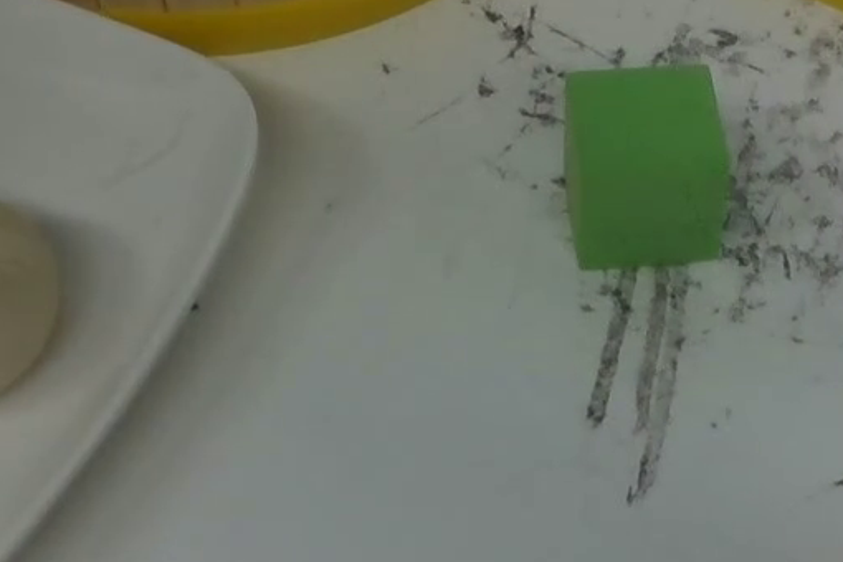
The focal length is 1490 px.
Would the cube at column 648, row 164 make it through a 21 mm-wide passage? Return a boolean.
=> False
